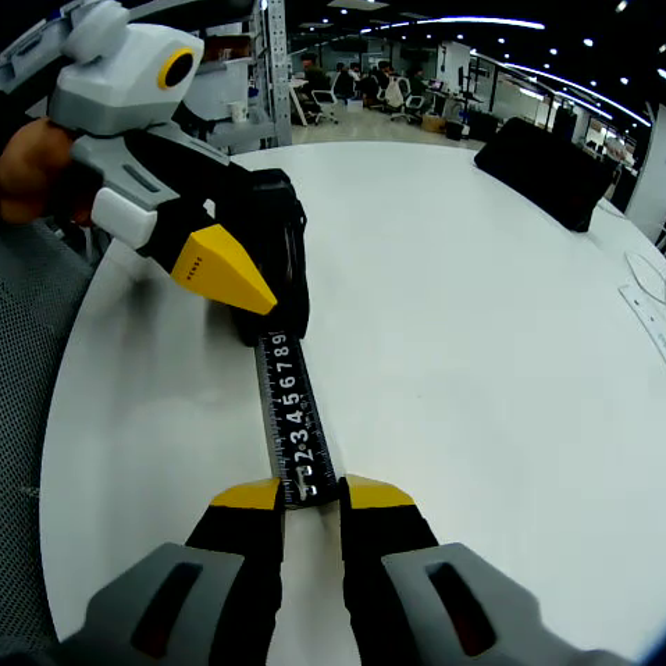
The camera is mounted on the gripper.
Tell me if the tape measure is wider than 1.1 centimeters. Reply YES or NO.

YES.

